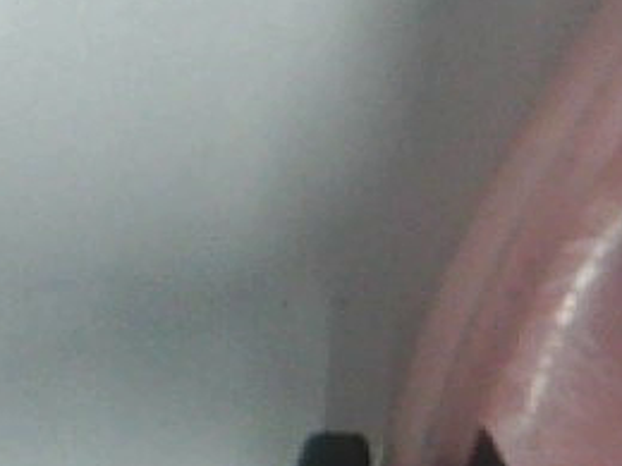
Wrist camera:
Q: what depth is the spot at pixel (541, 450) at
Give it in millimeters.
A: about 118 mm
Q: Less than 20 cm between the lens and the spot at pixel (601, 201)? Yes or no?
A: yes
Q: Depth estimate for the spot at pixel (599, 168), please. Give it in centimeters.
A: about 11.1 cm
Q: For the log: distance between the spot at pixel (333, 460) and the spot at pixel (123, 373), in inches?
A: about 1.1 in
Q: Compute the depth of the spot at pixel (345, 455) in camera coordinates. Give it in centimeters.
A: about 11.0 cm
